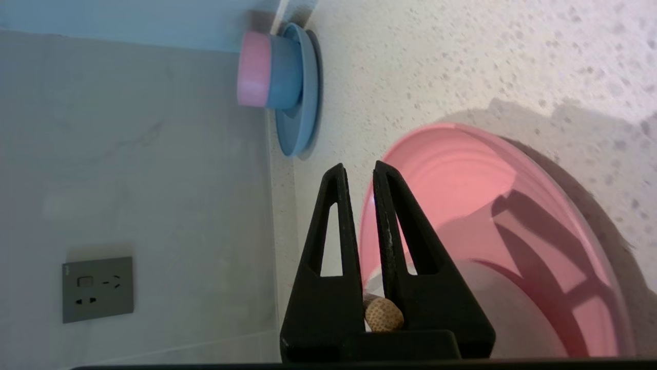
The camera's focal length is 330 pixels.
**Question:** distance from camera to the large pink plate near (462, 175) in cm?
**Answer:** It's 19.4 cm away.

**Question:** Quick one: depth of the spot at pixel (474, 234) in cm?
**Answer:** Somewhere near 19.3 cm.

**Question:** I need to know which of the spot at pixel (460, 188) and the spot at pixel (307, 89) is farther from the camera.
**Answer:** It would be the spot at pixel (307, 89).

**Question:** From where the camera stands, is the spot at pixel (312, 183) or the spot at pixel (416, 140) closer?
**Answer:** The spot at pixel (416, 140), it seems.

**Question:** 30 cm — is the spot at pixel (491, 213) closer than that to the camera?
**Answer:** Yes.

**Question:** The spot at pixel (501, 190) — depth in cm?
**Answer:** It's 17.1 cm away.

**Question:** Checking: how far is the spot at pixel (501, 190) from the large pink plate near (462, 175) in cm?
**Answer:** I get 2.7 cm.

